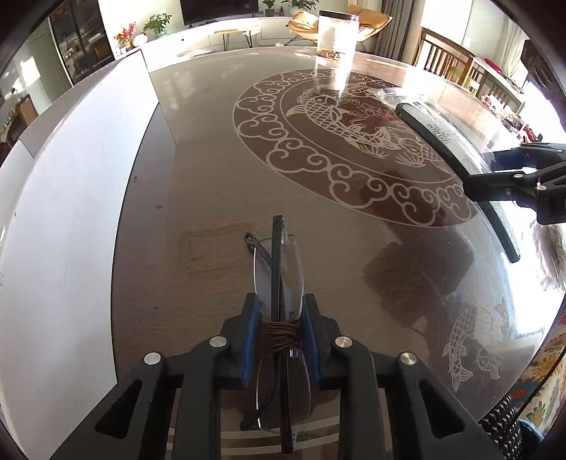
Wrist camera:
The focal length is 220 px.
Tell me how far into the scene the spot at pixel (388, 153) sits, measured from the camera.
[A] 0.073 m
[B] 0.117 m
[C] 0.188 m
C
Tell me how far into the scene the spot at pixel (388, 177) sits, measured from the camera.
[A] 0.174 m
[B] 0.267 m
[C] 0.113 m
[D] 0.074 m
A
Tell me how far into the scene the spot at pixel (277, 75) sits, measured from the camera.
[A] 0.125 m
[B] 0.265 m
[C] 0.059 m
B
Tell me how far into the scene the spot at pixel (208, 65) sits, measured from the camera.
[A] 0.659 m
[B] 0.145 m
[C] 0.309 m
C
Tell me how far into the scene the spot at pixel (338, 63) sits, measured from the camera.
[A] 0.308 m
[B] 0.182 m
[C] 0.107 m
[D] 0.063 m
A
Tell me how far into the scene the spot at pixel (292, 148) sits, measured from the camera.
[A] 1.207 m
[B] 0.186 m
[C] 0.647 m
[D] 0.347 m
B
